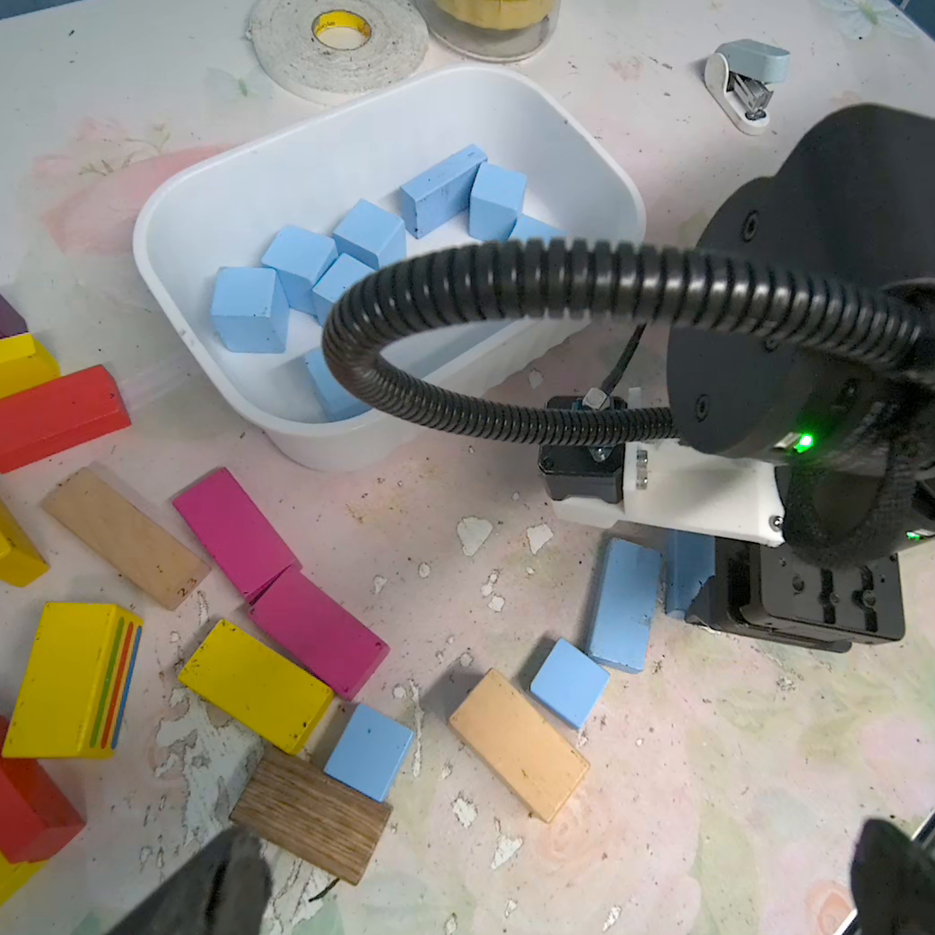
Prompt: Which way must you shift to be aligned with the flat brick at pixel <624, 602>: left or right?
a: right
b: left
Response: a

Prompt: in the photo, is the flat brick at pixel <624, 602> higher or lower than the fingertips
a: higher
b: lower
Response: a

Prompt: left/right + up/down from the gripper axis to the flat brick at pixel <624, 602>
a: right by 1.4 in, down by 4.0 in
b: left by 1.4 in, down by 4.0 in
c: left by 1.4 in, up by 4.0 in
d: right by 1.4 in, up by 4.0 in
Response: a

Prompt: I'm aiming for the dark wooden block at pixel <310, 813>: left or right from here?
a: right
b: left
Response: b

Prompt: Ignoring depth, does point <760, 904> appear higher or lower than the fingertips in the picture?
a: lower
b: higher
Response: a

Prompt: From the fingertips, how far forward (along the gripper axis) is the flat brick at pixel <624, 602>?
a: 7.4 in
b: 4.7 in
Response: a

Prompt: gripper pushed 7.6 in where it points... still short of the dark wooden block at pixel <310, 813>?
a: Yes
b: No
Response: b

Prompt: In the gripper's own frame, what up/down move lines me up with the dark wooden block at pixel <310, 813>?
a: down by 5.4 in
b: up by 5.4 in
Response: a

